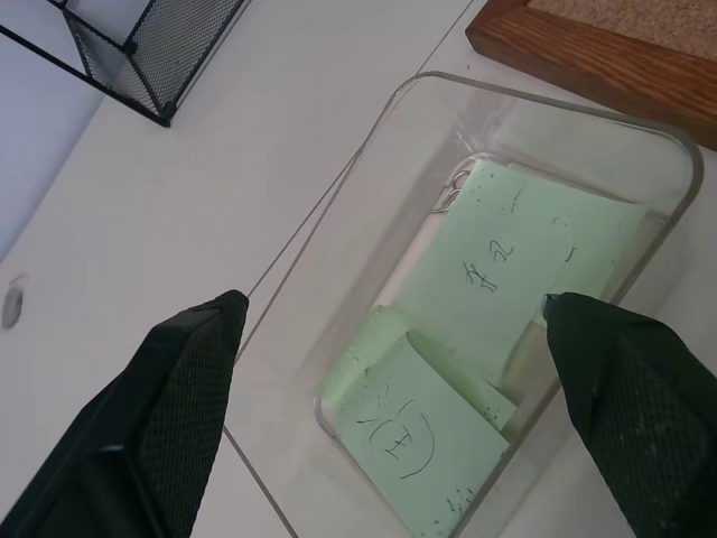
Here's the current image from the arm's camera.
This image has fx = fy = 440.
1. Estimate depth: the spot at (360, 270).
22 cm
2. So which is further, the spot at (504, 16) or the spot at (599, 201)?
The spot at (504, 16)
3. Could you estimate how far the spot at (148, 380) is from the camera?
6 cm
